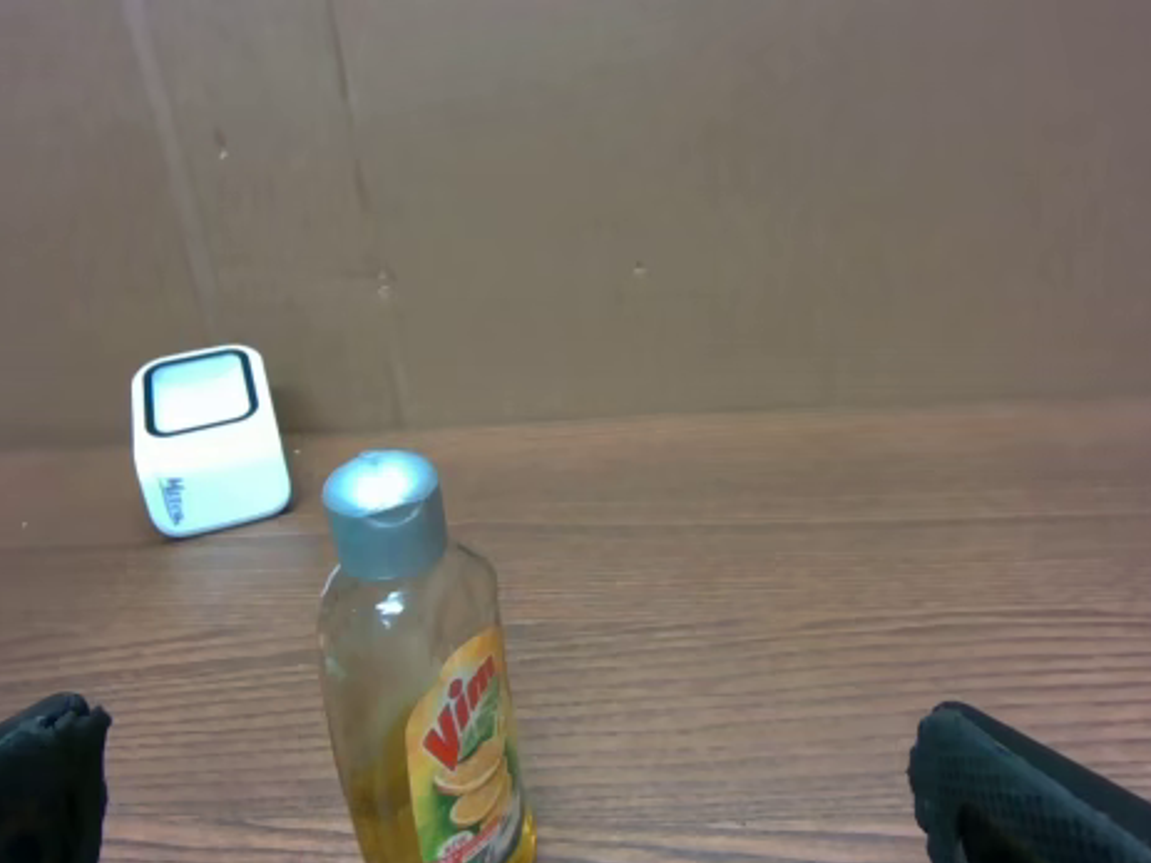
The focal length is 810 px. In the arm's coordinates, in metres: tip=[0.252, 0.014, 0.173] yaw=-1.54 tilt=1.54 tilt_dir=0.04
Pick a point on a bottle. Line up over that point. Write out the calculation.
Bottle: at (406, 625)
Spot straight below the gripper: below the picture
Error right in the picture ≈ -0.042 m
Error up in the picture ≈ 0.107 m
Picture right, in the arm's axes = (cos(yaw), sin(yaw)) = (cos(-1.54), sin(-1.54)) = (0.031, -1.000)
Picture up, in the arm's axes = (-sin(yaw), cos(yaw)) = (1.000, 0.031)
Move = error right × picture right + error up × picture up = -0.042 × (0.031, -1.000) + 0.107 × (1.000, 0.031) = (0.106, 0.045) m
Goal = tip + move = (0.252, 0.014) + (0.106, 0.045) = (0.358, 0.059) m
Length of the move = √(0.106² + 0.045²) = 0.115 m
Lined up before moving (within 0.02 m)? 0.115 ≥ 0.02, so no
